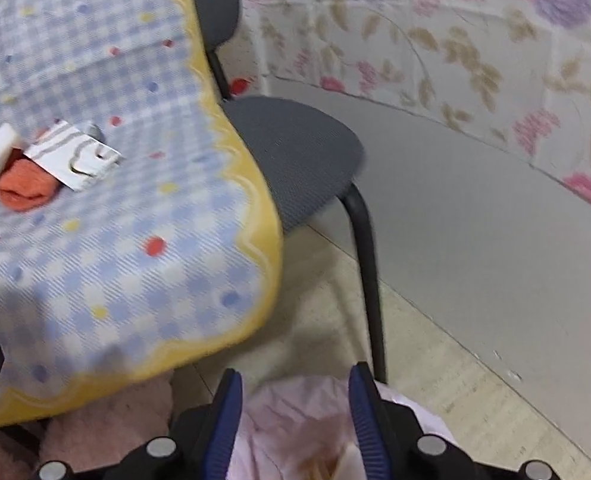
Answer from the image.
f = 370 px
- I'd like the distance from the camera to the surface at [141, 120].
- The surface at [141, 120] sits about 510 mm away.
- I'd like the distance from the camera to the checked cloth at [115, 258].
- The checked cloth at [115, 258] sits about 238 mm away.
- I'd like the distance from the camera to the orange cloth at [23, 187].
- The orange cloth at [23, 187] sits about 304 mm away.
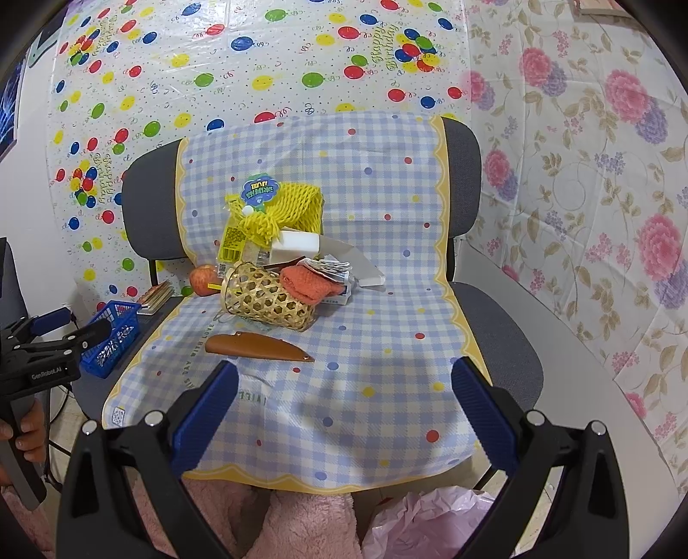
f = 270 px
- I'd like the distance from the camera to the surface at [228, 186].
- The surface at [228, 186] sits about 465 mm away.
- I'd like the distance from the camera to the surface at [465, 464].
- The surface at [465, 464] sits about 571 mm away.
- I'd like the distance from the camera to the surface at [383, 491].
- The surface at [383, 491] sits about 488 mm away.
